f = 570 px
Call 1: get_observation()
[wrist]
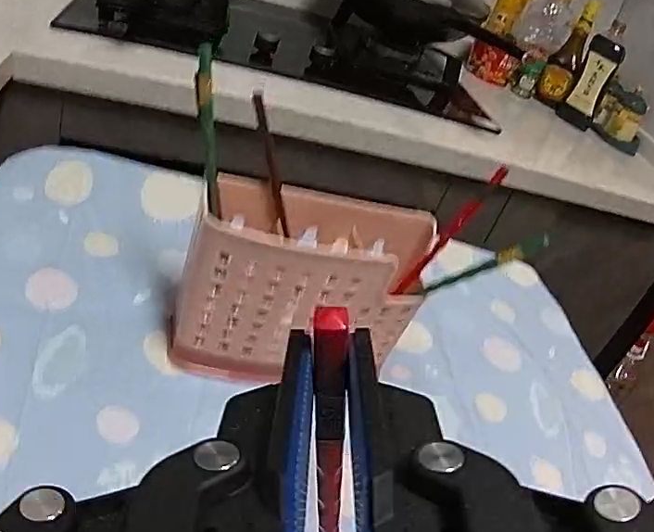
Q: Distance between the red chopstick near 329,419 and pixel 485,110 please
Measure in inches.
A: 40.4 inches
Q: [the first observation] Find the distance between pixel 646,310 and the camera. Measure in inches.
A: 48.7 inches
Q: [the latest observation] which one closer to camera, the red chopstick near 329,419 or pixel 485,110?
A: the red chopstick near 329,419
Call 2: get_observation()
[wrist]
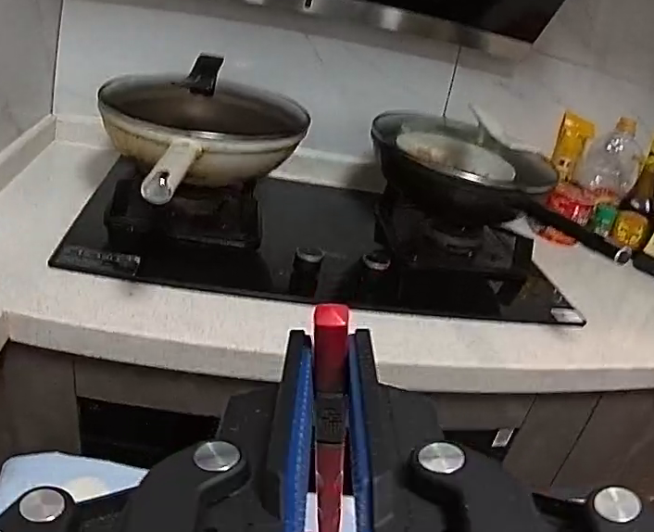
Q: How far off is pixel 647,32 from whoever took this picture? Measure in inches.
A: 42.7 inches
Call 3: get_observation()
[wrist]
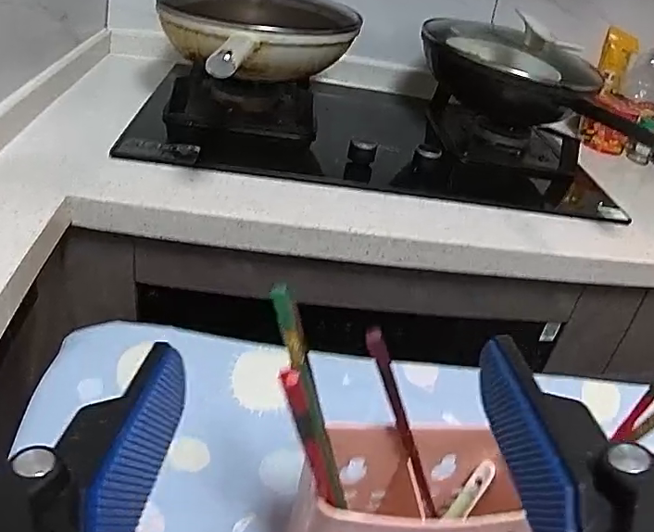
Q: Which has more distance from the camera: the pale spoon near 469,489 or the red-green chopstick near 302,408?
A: the pale spoon
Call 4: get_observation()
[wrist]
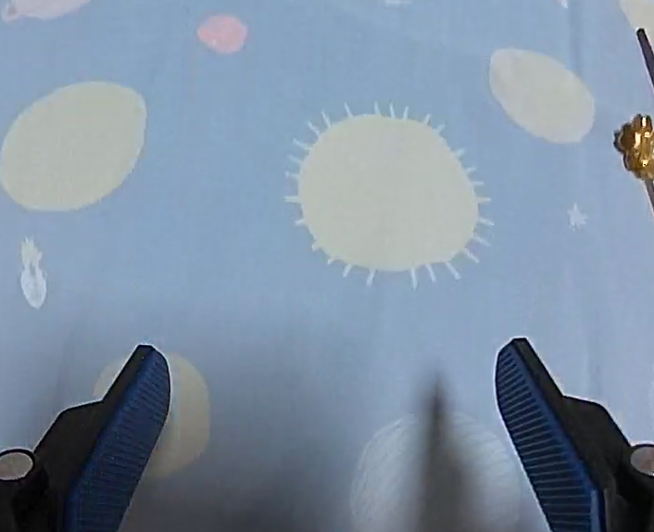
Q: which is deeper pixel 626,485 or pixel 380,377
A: pixel 380,377
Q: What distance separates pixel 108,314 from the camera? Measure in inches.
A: 6.0 inches
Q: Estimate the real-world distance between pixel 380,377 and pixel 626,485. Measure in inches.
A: 3.5 inches
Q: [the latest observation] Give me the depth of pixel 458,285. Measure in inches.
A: 6.8 inches
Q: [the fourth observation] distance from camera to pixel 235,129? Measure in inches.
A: 7.3 inches
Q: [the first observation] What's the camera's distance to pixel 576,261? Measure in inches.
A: 41.4 inches
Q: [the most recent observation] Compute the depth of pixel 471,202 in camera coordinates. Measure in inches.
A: 7.4 inches
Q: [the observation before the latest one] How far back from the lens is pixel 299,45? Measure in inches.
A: 28.5 inches
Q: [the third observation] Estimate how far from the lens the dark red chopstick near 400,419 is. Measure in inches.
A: 11.8 inches
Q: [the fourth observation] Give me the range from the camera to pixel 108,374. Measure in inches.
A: 5.8 inches
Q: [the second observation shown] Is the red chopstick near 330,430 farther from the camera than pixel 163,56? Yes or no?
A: no
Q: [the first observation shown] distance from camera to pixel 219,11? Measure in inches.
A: 35.9 inches
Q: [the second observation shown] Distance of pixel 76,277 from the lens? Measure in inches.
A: 25.5 inches
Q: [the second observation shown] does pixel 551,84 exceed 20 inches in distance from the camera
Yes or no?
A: yes
